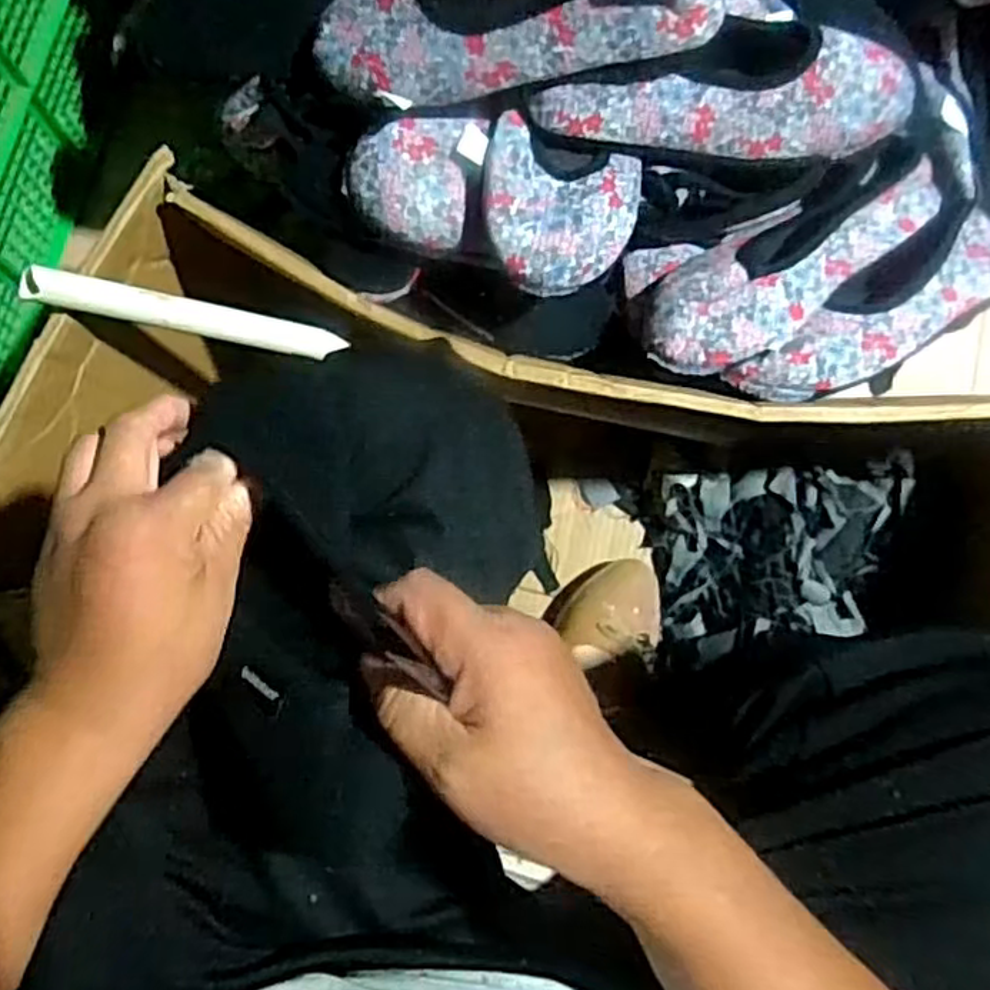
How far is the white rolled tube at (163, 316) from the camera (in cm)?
60.1
